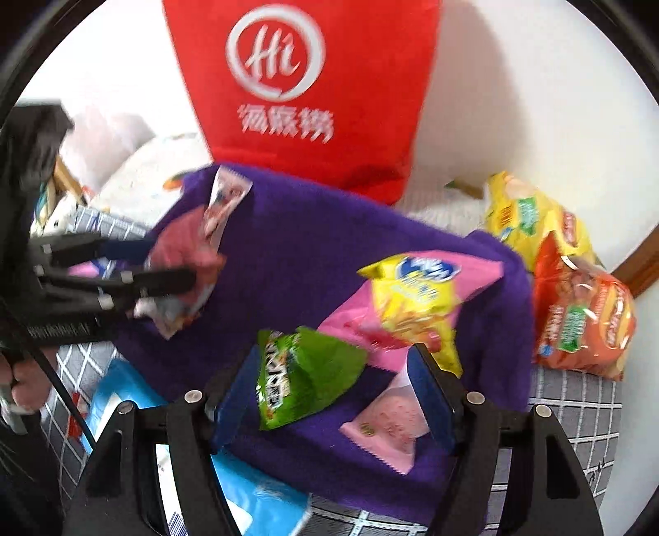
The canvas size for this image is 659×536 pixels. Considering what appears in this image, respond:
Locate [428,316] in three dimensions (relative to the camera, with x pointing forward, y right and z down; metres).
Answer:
(0.133, 0.052, 0.020)

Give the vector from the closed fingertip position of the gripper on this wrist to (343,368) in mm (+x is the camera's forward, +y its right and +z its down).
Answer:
(9, 4, 13)

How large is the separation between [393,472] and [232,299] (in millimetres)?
176

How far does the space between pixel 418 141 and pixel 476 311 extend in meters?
0.218

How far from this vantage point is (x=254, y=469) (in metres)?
0.105

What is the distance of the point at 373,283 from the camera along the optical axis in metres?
0.158

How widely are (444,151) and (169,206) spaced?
352 millimetres

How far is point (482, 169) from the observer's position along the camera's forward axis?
266 millimetres

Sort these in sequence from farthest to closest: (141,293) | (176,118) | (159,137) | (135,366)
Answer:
(159,137) → (176,118) → (135,366) → (141,293)

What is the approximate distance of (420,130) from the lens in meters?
0.257

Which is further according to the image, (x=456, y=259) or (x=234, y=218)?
(x=234, y=218)

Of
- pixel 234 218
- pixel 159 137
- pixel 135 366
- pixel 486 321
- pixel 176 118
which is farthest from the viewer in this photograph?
pixel 159 137

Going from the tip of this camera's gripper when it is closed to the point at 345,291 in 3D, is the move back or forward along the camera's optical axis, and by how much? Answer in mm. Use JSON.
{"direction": "forward", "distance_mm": 69}

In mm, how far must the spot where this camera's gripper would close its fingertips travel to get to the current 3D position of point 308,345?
15

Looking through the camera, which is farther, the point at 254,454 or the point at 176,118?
the point at 176,118

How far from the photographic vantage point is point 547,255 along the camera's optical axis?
0.563ft

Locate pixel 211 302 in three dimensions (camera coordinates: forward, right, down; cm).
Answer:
(19.3, -10.3, 1.8)

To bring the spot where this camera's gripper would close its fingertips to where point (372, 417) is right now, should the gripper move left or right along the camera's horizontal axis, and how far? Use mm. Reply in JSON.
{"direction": "right", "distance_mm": 23}

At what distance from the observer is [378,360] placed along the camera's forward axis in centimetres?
16.7

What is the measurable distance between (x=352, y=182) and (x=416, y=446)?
8.68 inches

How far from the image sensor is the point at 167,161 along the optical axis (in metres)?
0.310

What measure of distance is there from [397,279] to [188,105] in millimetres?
437

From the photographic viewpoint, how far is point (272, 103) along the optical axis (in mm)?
169

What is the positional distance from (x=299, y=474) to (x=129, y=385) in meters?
0.117

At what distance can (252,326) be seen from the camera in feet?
0.607

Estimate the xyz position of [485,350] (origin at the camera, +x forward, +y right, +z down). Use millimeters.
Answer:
(163, 114, 53)
